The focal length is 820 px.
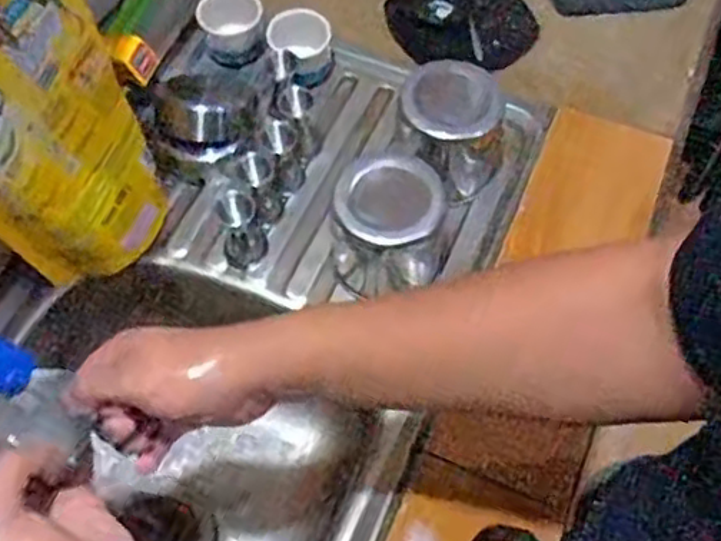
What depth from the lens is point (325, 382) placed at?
0.46m

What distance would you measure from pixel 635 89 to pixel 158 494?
628mm

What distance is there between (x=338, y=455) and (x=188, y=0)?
0.54 metres

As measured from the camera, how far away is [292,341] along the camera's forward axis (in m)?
0.45

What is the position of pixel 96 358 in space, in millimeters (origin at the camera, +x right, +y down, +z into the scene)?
(-152, 50, 483)

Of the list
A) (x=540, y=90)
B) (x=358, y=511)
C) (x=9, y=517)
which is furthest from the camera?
(x=540, y=90)

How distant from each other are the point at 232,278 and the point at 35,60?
25.0cm

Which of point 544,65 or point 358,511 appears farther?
point 544,65

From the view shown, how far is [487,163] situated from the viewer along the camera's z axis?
2.743ft

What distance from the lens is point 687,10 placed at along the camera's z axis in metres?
0.91

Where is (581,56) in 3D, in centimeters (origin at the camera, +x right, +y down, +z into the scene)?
(23.9, -23.2, 86.7)

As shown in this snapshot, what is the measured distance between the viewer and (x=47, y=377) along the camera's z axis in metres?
0.51

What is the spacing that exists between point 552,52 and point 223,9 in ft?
1.16

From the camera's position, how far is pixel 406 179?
0.68m

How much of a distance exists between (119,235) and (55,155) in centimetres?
9.7

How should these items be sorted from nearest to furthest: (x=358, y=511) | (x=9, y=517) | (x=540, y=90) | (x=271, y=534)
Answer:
(x=9, y=517) < (x=358, y=511) < (x=271, y=534) < (x=540, y=90)

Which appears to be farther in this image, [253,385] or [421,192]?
[421,192]

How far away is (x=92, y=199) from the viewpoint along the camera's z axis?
691 millimetres

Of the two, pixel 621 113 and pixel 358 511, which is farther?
pixel 621 113

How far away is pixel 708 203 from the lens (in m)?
0.61

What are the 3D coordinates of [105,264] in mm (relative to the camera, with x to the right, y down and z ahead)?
(-224, -6, 730)

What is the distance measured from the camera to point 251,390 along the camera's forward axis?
0.46 meters

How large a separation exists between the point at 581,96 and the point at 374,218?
30.8 cm
